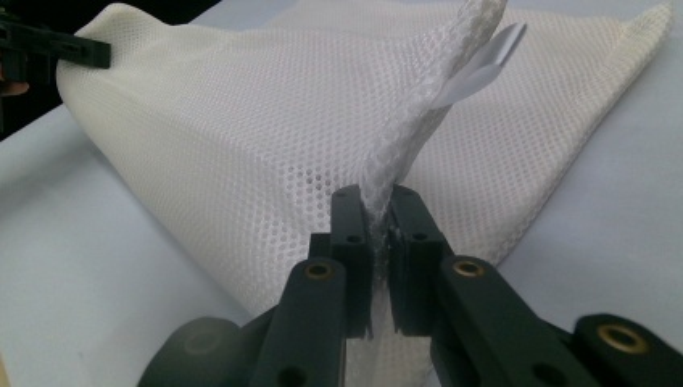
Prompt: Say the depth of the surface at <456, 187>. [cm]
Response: roughly 19.6 centimeters

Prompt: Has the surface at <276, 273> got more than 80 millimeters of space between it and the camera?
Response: yes

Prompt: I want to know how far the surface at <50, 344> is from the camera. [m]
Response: roughly 0.217 meters

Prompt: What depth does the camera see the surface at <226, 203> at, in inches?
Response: roughly 6.8 inches

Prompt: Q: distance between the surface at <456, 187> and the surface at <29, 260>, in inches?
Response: roughly 13.1 inches

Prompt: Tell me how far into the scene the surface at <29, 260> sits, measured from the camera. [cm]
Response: roughly 28.2 centimeters

